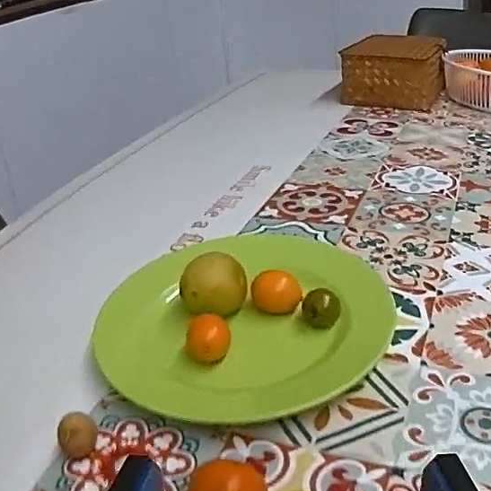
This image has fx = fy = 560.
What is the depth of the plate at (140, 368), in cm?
40.1
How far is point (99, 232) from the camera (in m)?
0.568
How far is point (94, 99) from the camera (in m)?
1.359
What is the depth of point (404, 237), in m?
0.518
